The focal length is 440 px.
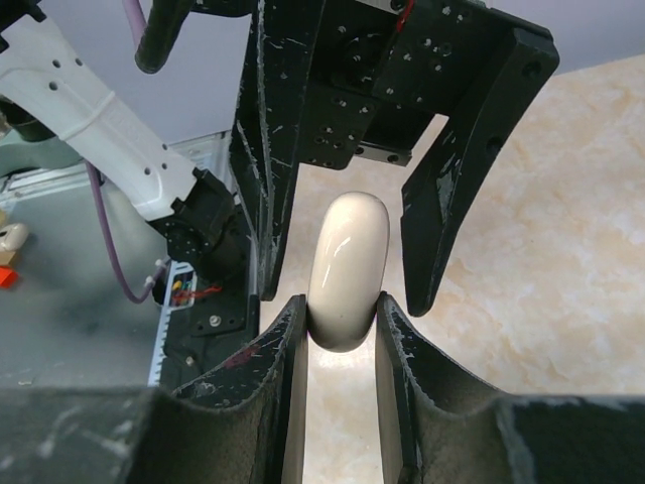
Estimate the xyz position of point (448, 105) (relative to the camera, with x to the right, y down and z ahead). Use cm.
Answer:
(5.6, -6.0, 18.8)

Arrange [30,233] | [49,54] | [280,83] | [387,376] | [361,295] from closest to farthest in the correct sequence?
[387,376]
[361,295]
[280,83]
[49,54]
[30,233]

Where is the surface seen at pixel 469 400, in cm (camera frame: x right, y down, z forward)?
(2.3, 2.4, 6.5)

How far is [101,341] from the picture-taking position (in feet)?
1.911

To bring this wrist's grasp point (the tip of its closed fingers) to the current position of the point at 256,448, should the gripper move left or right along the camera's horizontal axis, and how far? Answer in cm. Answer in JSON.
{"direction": "left", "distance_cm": 1.7}

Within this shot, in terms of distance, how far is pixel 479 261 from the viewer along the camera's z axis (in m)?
0.502

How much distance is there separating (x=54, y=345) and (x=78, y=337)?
3.3 centimetres

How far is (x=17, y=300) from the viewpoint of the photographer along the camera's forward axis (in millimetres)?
672

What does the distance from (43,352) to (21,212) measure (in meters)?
0.337

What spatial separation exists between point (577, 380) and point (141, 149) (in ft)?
1.559

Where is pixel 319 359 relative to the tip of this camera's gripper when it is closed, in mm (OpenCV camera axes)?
(-10, 108, 334)

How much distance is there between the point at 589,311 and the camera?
42.9cm

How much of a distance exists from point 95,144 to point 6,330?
38.8cm

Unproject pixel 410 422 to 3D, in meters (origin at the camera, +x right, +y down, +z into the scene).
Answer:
(0.014, 0.030, 0.070)

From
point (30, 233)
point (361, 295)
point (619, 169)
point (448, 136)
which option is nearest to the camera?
point (361, 295)

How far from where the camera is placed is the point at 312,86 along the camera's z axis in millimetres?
186

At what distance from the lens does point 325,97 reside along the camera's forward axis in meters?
0.190

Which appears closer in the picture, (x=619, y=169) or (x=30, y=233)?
(x=619, y=169)

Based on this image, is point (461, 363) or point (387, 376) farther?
point (461, 363)

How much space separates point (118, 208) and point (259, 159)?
2.093ft

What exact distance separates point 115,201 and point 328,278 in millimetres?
722

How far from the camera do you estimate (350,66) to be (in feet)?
0.592

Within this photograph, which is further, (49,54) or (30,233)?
(30,233)

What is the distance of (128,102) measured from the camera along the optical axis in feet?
2.470

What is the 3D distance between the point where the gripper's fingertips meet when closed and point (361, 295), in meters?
0.019

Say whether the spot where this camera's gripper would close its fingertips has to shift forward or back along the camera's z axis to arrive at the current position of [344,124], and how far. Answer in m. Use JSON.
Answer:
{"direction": "forward", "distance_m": 0.053}

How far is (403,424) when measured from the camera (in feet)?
0.245
